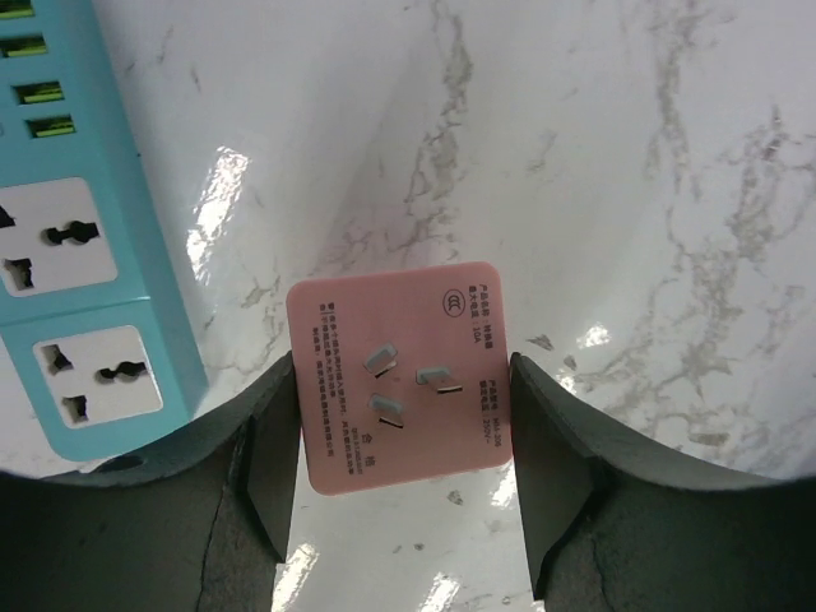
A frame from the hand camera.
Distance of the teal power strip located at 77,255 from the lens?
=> 159 mm
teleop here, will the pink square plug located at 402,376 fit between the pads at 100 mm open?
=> yes
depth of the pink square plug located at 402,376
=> 135 mm
